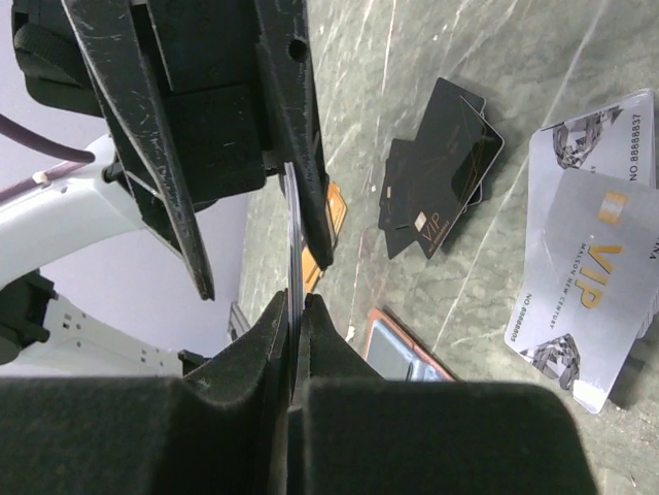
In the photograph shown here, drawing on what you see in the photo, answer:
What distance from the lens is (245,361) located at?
8.6 centimetres

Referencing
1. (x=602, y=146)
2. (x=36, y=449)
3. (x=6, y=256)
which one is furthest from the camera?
(x=6, y=256)

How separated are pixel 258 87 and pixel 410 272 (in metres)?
0.18

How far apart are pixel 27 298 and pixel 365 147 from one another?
33.9cm

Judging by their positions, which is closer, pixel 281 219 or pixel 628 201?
pixel 628 201

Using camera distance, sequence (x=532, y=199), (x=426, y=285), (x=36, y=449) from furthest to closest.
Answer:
(x=426, y=285) > (x=532, y=199) > (x=36, y=449)

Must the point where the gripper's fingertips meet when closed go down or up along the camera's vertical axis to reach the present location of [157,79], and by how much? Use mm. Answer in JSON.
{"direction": "up", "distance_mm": 81}

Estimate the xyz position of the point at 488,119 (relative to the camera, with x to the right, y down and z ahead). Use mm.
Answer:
(89, -72, 251)

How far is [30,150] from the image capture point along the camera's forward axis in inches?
28.76

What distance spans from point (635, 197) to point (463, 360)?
129 millimetres

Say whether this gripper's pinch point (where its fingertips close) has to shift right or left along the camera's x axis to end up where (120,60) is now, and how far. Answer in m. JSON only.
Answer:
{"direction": "left", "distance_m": 0.061}

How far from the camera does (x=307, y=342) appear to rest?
0.10 m

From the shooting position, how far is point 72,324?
44.4 cm

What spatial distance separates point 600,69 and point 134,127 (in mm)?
189

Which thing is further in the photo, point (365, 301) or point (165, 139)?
point (365, 301)

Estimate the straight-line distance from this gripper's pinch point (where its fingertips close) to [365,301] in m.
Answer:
0.23

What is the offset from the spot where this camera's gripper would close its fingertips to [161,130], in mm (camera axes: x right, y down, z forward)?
(-48, -58, 2)

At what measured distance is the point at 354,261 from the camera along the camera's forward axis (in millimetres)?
400

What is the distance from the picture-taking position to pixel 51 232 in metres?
0.32

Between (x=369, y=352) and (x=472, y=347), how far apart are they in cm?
10.5

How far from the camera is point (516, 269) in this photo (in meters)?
0.23

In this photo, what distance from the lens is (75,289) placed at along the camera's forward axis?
0.80 meters

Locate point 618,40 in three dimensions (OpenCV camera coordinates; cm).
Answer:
(11.8, -8.4, 18.3)

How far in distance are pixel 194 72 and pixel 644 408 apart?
0.21m

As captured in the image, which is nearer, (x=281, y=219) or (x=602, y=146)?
(x=602, y=146)

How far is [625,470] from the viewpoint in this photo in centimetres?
16.9

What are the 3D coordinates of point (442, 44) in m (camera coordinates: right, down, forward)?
(0.075, -0.135, 0.298)
